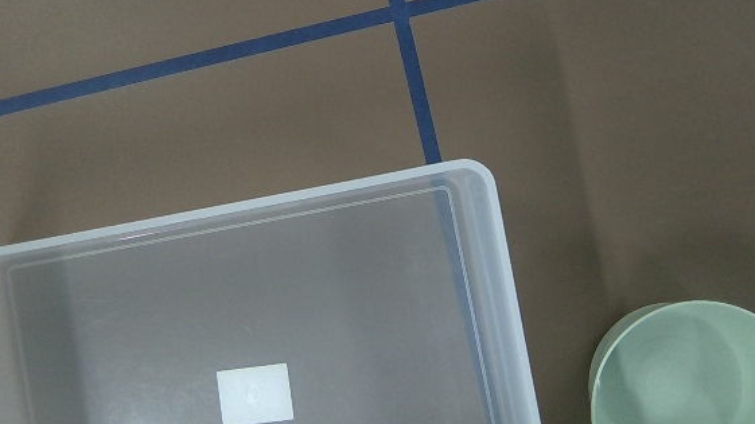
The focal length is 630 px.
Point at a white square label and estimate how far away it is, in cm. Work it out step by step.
Pixel: (253, 395)
Opposite edges: (220, 399), (290, 391)
Span in the image = sqrt((290 - 220)^2 + (399 - 391)^2) = 70 px
Actual span ≈ 4.4 cm
Distance = focal length * actual span / span in the image = 630 * 4.4 / 70 = 39.6 cm
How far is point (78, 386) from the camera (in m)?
0.396
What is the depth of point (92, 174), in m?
0.402
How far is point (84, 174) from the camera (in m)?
0.402
